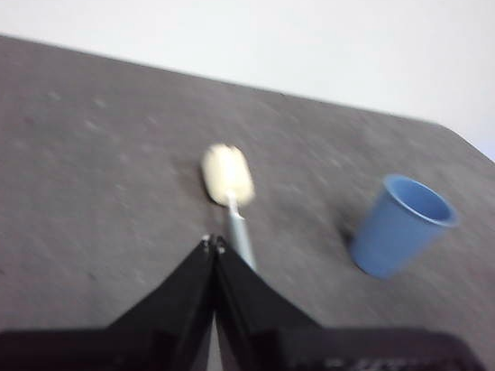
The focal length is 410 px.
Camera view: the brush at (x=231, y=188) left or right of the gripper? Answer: right
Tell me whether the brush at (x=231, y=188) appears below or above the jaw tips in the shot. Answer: Above
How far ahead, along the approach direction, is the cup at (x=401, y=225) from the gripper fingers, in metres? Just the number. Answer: 0.277
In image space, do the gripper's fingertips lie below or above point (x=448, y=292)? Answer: Above
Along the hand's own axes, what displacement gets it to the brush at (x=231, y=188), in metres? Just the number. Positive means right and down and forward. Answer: [0.021, 0.120, 0.329]
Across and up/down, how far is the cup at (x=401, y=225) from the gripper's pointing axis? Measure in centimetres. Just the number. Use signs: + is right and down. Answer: [20.2, 14.1]
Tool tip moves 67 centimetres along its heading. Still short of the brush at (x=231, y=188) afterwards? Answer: No
